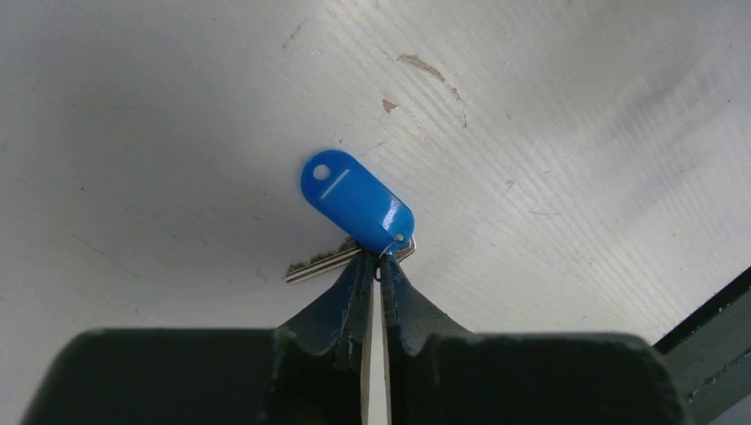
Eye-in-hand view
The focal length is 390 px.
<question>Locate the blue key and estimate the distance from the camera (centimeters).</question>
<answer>(357, 202), 14cm</answer>
